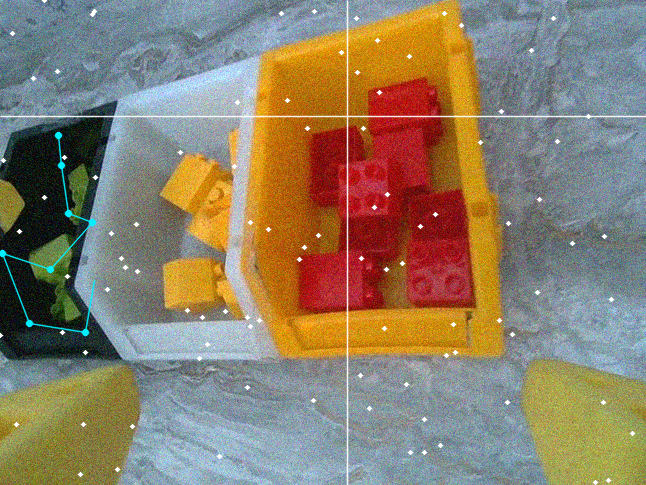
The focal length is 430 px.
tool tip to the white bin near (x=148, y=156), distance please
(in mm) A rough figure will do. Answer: 275 mm
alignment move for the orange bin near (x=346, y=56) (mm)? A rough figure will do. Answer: 12 mm right, then 52 mm up
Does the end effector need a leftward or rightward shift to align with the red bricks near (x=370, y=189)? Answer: right
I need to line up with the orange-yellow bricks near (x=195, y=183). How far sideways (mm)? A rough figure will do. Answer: 96 mm left
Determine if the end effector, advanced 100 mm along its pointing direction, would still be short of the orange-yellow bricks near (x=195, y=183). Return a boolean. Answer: true
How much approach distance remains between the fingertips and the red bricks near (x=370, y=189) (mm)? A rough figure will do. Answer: 153 mm
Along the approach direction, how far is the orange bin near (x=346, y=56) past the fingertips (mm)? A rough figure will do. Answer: 204 mm
